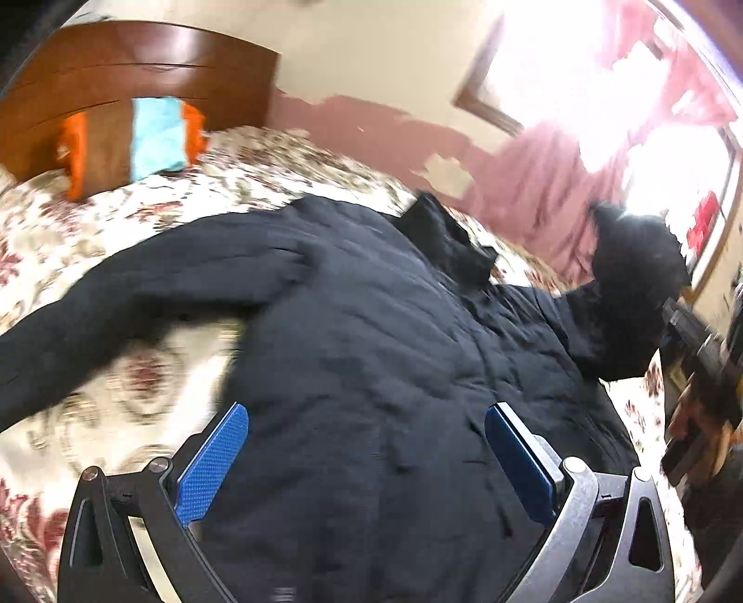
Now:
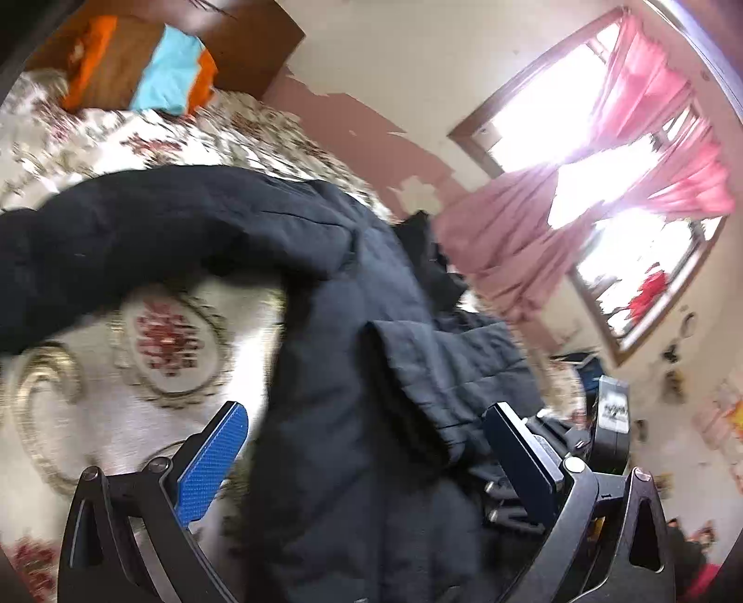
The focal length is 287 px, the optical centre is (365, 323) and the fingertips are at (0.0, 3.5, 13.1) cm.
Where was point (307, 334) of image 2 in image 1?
[246, 356]
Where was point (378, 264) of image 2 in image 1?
[359, 264]
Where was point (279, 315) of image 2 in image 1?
[231, 343]
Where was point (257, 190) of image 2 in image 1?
[202, 243]
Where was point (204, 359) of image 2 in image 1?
[175, 387]
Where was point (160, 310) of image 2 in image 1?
[140, 358]
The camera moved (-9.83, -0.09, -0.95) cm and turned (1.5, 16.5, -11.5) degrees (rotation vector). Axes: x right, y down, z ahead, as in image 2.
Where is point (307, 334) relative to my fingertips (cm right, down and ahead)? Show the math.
In image 1: (246, 356)
Lens distortion: small
Without the rotation = (246, 356) rotated by (-1.5, -16.5, 11.5) degrees = (126, 332)
Disparity in x = 126 - 307 = -181 px
Pixels from centre = 126 - 365 = -239 px
Depth = (focal length · move right - pixels from centre · move ahead) / disparity = (287 · (-9.83) - (-239) · (-0.95)) / (-181) = (-2821.21 - 227.05) / (-181) = -3048.26 / (-181) = 16.8 cm
Right of the camera = (x - centre x) · depth / focal length = (307 - 365) · 16.8 / 287 = -3.4 cm
Down from the camera = (y - centre y) · depth / focal length = (334 - 323) · 16.8 / 287 = 0.6 cm
Offset = (right, down, depth) - fingertips = (-3.4, 0.6, 16.8) - (0.0, 3.5, 13.1) = (-3.4, -2.9, 3.7) cm
Between the fingers? no
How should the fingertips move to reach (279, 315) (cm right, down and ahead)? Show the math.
In image 1: (231, 343)
Lens distortion: small
Without the rotation = (231, 343) rotated by (-1.5, -16.5, 11.5) degrees = (109, 313)
Disparity in x = 109 - 279 = -170 px
Pixels from centre = 109 - 365 = -256 px
Depth = (focal length · move right - pixels from centre · move ahead) / disparity = (287 · (-9.83) - (-256) · (-0.95)) / (-170) = (-2821.21 - 243.2) / (-170) = -3064.41 / (-170) = 18.0 cm
Right of the camera = (x - centre x) · depth / focal length = (279 - 365) · 18.0 / 287 = -5.4 cm
Down from the camera = (y - centre y) · depth / focal length = (315 - 323) · 18.0 / 287 = -0.5 cm
Offset = (right, down, depth) - fingertips = (-5.4, -0.5, 18.0) - (0.0, 3.5, 13.1) = (-5.4, -4.0, 4.9) cm
Between the fingers? no
